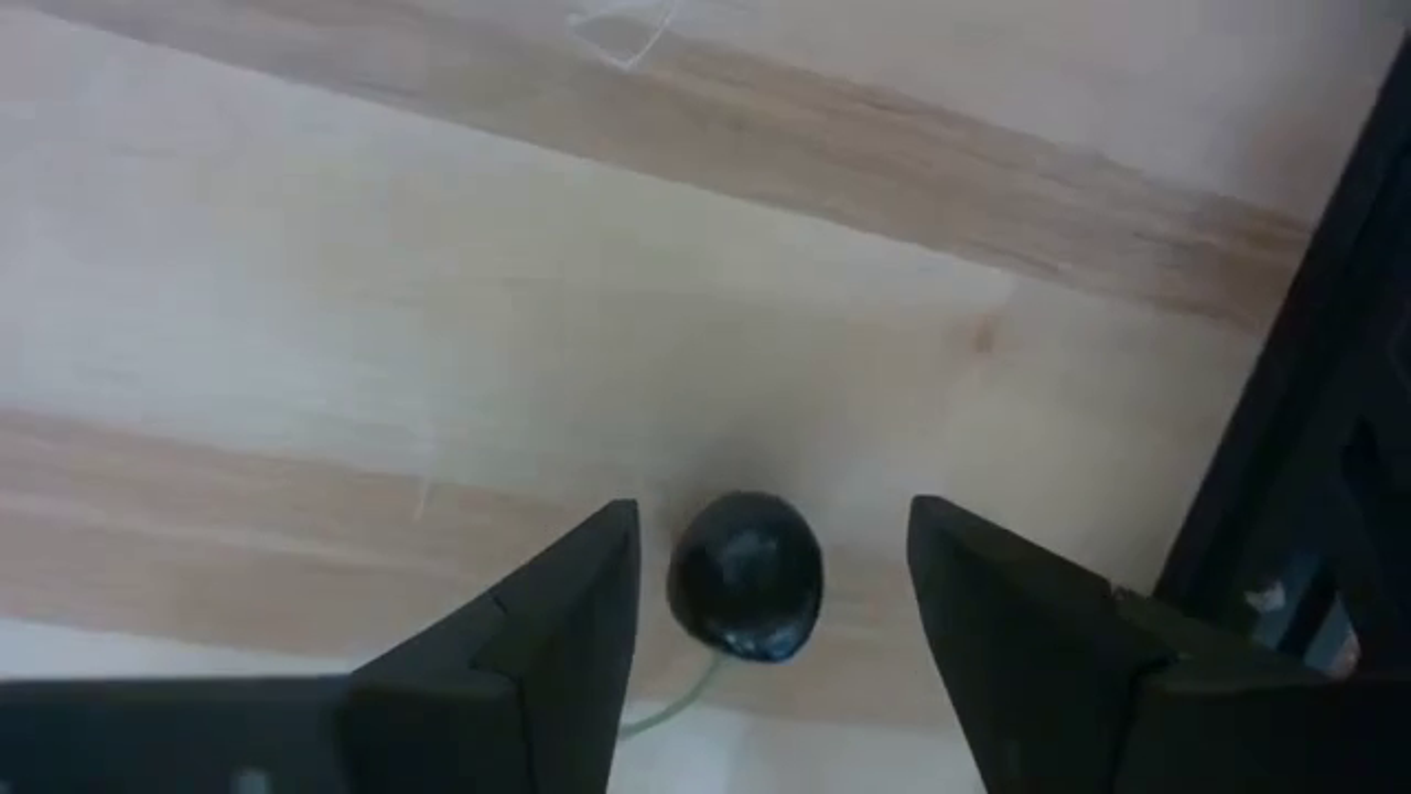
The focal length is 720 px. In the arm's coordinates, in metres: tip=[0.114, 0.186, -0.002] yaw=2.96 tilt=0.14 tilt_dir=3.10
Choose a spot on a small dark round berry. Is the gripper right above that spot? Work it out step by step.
Small dark round berry: pixel (748, 578)
Spot straight below the gripper: (778, 523)
Offset right in the picture ≈ -0.006 m
Offset up in the picture ≈ -0.005 m
Picture right, in the arm's axes = (cos(yaw), sin(yaw)) = (cos(2.96), sin(2.96)) = (-0.984, 0.181)
Picture up, in the arm's axes = (-sin(yaw), cos(yaw)) = (-0.181, -0.984)
Move = offset right × picture right + offset up × picture up = -0.006 × (-0.984, 0.181) + (-0.005) × (-0.181, -0.984) = (0.007, 0.004) m
New position = tip + move = (0.114, 0.186) + (0.007, 0.004) = (0.121, 0.190) m
Length of the move = √(0.007² + 0.004²) = 0.008 m
Lined up (within 0.02 m)? 0.008 < 0.02, so yes
